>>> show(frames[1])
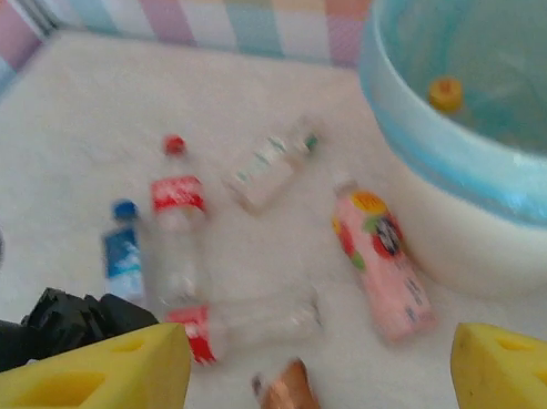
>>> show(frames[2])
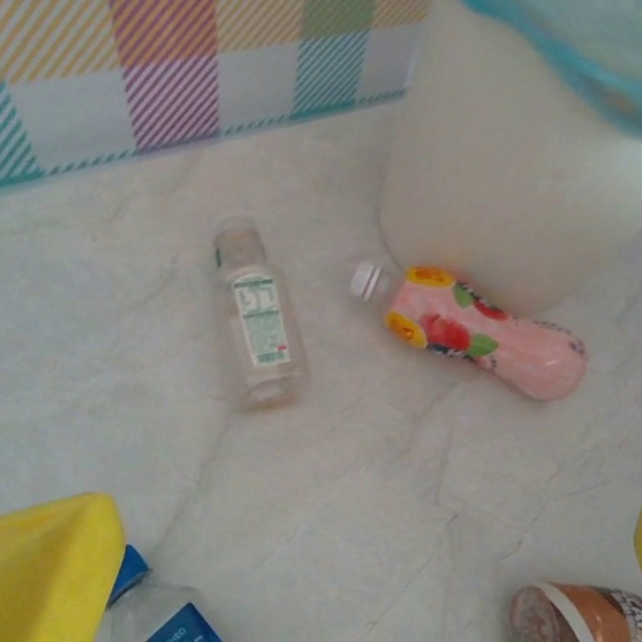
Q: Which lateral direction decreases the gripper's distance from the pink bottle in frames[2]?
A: right
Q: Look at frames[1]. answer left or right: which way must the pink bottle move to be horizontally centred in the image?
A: left
